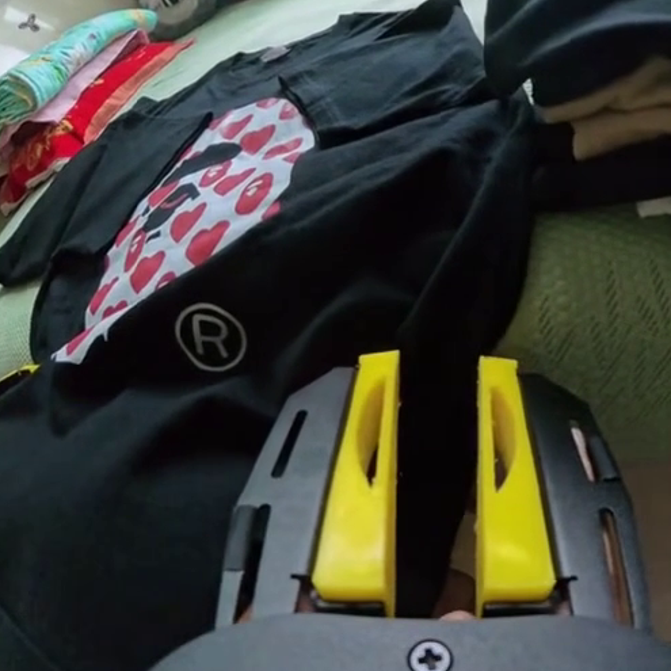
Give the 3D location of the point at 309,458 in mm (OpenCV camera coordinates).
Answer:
(-7, 27, 83)

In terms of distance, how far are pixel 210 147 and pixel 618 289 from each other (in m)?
0.359

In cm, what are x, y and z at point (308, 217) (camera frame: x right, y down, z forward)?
(-1.5, -6.0, 19.3)

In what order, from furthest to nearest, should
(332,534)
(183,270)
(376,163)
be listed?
1. (183,270)
2. (376,163)
3. (332,534)

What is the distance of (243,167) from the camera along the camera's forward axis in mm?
296

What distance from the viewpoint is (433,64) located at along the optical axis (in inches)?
10.16

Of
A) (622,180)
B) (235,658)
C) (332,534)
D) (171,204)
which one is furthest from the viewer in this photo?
(171,204)

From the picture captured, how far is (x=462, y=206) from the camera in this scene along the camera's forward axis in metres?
0.162

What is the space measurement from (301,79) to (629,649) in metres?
0.445

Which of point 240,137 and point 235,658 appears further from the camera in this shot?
point 240,137

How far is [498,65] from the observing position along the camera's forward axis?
0.122 m

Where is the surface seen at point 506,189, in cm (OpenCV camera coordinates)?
(7.2, -6.7, 15.1)

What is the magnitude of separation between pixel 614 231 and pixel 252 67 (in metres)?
0.484

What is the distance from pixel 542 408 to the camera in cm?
8.2

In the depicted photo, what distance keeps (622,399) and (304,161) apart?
23.5 centimetres

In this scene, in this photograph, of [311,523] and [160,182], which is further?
[160,182]

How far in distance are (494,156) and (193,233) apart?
19.9cm

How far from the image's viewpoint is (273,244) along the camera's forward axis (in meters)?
0.190

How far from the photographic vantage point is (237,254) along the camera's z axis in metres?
0.196

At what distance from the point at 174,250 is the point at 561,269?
0.245 m

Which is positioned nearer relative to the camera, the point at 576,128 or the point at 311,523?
the point at 311,523

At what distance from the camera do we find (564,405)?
8.1cm

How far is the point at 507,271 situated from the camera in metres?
0.149
